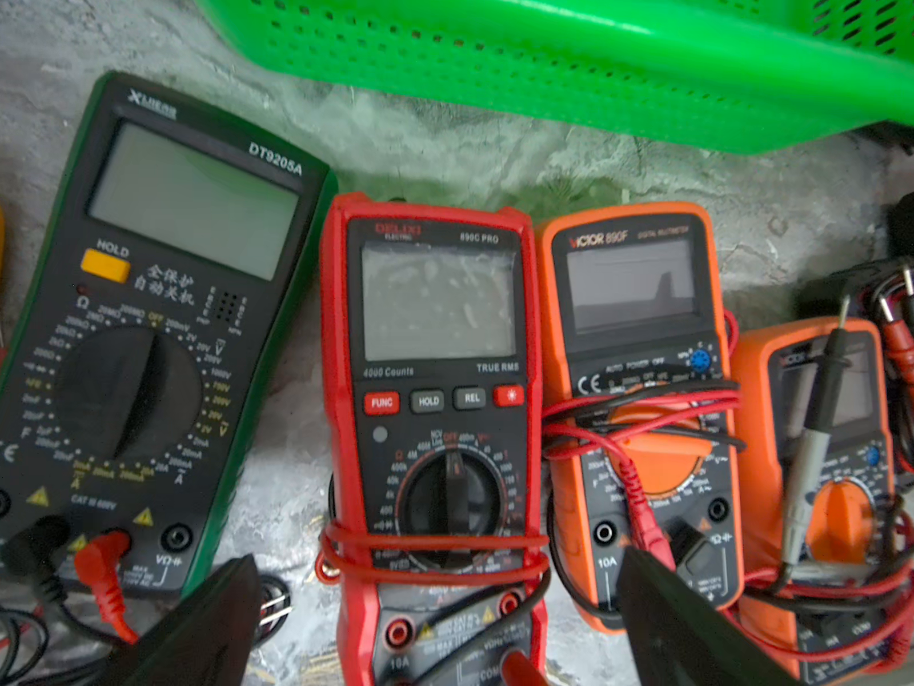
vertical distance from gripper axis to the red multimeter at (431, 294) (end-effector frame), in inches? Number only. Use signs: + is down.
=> -2
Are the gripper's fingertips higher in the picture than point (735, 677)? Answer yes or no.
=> Yes.
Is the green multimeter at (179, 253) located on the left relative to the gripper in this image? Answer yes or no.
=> Yes.
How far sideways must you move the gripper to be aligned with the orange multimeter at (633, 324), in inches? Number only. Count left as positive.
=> -3
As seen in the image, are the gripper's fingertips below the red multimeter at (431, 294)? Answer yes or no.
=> Yes.
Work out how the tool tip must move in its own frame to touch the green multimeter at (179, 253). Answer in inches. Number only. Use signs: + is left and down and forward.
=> (4, -2, 3)
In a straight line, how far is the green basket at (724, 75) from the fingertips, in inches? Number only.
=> 6
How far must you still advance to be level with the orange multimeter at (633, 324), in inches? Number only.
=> 3
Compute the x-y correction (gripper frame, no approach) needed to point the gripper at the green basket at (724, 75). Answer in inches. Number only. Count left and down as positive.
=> (-3, -4)
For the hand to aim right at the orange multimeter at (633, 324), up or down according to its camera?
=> up
